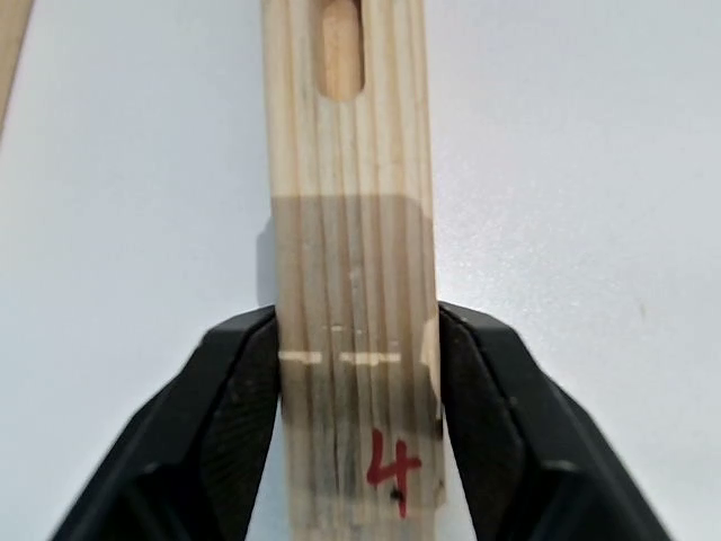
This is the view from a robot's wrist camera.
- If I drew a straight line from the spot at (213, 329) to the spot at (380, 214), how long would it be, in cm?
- 4.8 cm.
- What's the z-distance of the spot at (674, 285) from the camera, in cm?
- 10.8 cm.
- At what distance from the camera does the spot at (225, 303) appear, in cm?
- 11.8 cm.
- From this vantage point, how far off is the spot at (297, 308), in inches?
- 3.4 in.
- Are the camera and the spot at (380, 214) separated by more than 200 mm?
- No.
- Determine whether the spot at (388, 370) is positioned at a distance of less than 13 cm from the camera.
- Yes.
